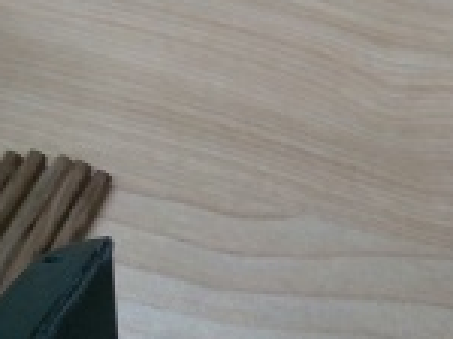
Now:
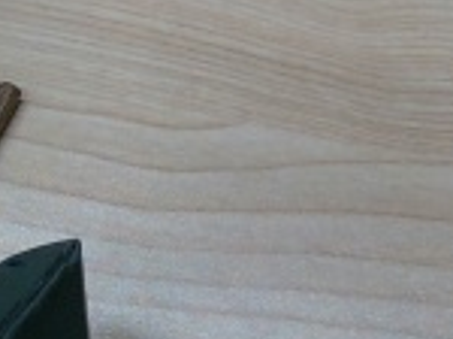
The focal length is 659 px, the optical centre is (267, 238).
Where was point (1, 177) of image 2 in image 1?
hidden
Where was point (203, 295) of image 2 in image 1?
out of view
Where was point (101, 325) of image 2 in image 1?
out of view
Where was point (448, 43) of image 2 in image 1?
out of view
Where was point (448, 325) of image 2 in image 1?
out of view
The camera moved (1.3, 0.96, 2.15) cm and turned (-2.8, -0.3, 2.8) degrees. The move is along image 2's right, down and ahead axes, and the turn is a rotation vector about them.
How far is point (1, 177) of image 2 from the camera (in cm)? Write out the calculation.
Match in image 1: hidden, so can't triangulate
Estimated depth: about 12.3 cm
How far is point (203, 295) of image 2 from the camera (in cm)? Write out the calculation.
Match in image 1: out of view, so can't triangulate
Estimated depth: about 11.1 cm
